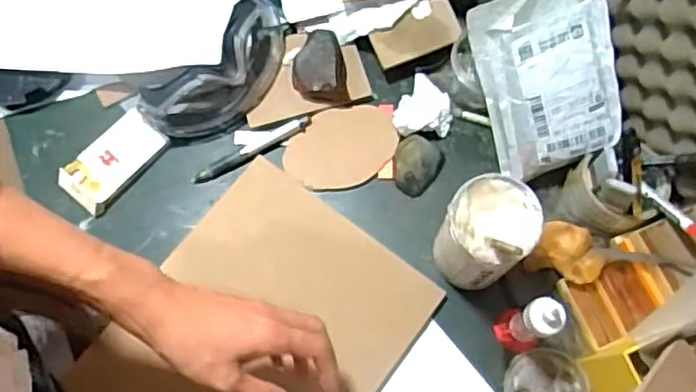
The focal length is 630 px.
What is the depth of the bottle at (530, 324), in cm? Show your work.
Opposite edges: (496, 339), (566, 310)
Physical size across the line of sight ≈ 6.6 cm
Size in pixels = √((566 - 496)² + (339 - 310)²) = 76 px
Distance = focal length × physical size / size in pixels = 630 × 6.6 / 76 = 54.7 cm
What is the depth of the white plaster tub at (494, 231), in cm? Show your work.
Opposite edges: (485, 173), (485, 288)
Physical size across the line of sight ≈ 10.5 cm
Size in pixels = 288 - 173 = 115 px
Distance = focal length × physical size / size in pixels = 630 × 10.5 / 115 = 57.5 cm
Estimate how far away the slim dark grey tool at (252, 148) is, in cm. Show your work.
Opposite edges: (194, 182), (310, 118)
Physical size across the line of sight ≈ 13.9 cm
Size in pixels = √((310 - 194)² + (182 - 118)²) = 132 px
Distance = focal length × physical size / size in pixels = 630 × 13.9 / 132 = 66.3 cm
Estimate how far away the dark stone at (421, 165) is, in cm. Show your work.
Opposite edges: (416, 134), (416, 197)
Physical size across the line of sight ≈ 6.5 cm
Size in pixels = 197 - 134 = 63 px
Distance = focal length × physical size / size in pixels = 630 × 6.5 / 63 = 65.0 cm
